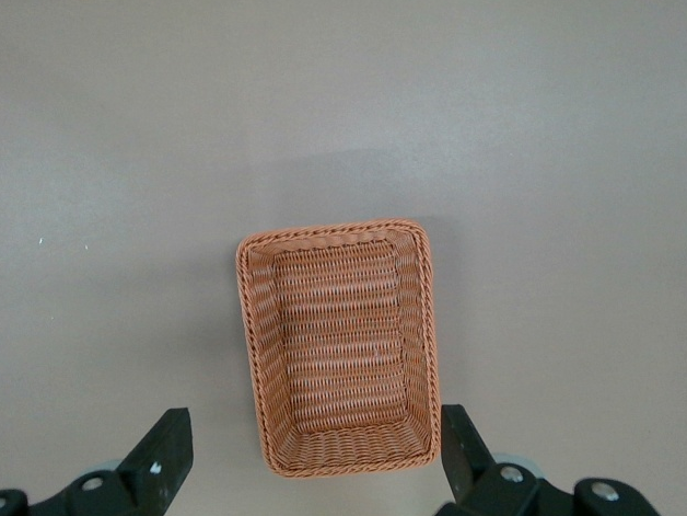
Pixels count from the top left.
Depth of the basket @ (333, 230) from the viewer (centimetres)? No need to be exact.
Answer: 53 cm
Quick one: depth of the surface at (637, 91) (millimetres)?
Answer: 547 mm
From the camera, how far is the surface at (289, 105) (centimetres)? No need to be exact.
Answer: 56 cm
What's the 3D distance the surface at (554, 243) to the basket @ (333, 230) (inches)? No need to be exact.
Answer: 12 in
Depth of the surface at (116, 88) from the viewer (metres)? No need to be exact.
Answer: 0.56 m
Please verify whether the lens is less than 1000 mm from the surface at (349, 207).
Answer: yes
